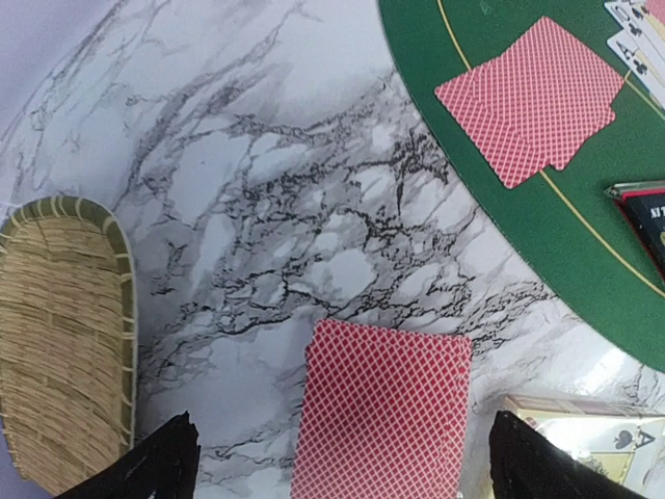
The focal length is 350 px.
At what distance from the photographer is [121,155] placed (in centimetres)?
19.5

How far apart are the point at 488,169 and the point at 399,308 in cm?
7.8

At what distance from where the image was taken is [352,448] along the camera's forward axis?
0.14 m

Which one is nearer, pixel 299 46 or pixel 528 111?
pixel 528 111

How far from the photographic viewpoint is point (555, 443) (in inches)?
4.55

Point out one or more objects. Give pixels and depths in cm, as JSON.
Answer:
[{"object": "tan woven basket", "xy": [62, 343], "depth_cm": 18.0}]

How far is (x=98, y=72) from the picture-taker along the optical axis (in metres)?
0.21

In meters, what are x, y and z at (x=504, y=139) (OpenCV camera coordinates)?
(0.081, -0.057, 0.152)

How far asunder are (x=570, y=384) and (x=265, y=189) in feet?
0.59

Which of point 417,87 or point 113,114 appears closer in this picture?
point 417,87

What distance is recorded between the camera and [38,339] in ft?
0.59

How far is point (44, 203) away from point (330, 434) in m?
0.21

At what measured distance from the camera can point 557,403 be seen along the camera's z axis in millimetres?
128

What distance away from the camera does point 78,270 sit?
178 mm

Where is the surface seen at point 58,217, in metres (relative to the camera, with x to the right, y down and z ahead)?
(-0.169, -0.023, 0.164)

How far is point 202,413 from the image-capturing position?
165mm

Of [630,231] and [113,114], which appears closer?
[630,231]

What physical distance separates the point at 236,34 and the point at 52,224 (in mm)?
169
